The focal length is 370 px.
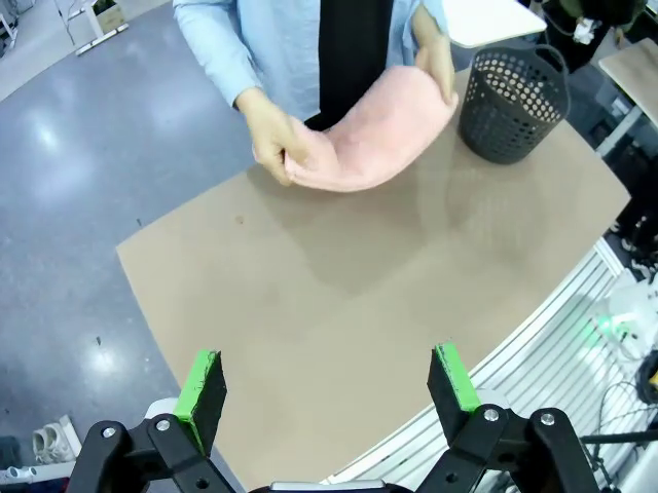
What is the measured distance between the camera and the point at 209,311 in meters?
0.656

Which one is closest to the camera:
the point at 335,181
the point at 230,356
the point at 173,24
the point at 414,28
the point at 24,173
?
the point at 335,181

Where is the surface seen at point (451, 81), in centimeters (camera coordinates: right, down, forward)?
(23.8, -32.9, 63.8)

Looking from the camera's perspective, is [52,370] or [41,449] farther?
[52,370]

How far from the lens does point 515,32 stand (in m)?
1.118

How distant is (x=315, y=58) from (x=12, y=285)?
2002 millimetres

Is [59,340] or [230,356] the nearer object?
[230,356]

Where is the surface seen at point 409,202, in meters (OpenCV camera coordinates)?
(0.171, -0.104, 0.764)

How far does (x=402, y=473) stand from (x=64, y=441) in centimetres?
144.2

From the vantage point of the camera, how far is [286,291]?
2.229 ft

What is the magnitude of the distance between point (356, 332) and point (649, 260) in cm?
218.9

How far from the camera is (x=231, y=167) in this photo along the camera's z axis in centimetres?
185.2

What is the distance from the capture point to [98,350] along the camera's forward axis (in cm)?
144.1

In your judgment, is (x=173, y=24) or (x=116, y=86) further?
(x=173, y=24)

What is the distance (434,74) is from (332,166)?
0.968 ft

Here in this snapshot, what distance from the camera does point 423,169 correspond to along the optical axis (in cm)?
80.1

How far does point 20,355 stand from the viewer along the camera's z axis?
4.537 feet

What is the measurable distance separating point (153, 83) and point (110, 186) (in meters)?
0.809

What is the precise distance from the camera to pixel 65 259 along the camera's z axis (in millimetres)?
1605

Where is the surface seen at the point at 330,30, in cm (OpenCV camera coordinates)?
(0.5, -43.0, 63.3)

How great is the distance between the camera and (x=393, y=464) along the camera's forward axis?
2.290ft

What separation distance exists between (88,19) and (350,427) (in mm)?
3304

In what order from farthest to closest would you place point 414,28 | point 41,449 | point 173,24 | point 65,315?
1. point 173,24
2. point 65,315
3. point 41,449
4. point 414,28
